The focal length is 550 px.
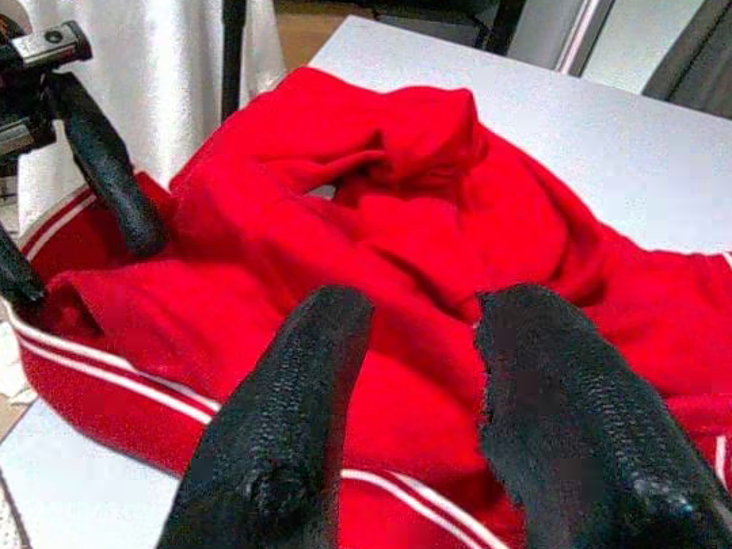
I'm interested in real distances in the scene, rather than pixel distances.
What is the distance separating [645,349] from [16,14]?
0.329 meters

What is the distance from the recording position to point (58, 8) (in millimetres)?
646

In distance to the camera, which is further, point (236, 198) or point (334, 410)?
point (236, 198)

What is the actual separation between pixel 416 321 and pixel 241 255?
7.1 centimetres

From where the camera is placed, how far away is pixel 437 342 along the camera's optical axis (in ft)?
0.598

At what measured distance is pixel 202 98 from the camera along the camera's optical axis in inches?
31.13

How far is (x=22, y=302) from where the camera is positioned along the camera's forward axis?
0.618 feet

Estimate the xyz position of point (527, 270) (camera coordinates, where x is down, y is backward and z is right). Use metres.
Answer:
(-0.002, -0.266, 0.080)

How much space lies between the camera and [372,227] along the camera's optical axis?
0.870ft

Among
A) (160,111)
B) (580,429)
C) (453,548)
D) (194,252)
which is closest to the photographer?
(580,429)

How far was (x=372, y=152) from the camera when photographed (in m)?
0.300

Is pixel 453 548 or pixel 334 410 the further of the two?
pixel 453 548

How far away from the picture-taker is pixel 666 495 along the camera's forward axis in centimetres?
5.5

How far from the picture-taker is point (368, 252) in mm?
209

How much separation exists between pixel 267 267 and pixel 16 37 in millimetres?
148

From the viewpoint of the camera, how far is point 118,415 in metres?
0.185

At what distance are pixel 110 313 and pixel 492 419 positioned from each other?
5.57 inches

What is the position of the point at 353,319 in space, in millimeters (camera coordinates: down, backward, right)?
(7, -91, -2)

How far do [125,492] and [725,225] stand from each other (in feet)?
1.547

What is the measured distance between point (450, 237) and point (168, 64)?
64.3 cm

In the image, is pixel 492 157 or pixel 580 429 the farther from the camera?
pixel 492 157

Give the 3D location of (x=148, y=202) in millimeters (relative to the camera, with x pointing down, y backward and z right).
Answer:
(-30, -224, -89)

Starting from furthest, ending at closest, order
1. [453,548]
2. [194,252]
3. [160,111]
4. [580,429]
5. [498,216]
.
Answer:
[160,111] > [498,216] > [194,252] > [453,548] > [580,429]
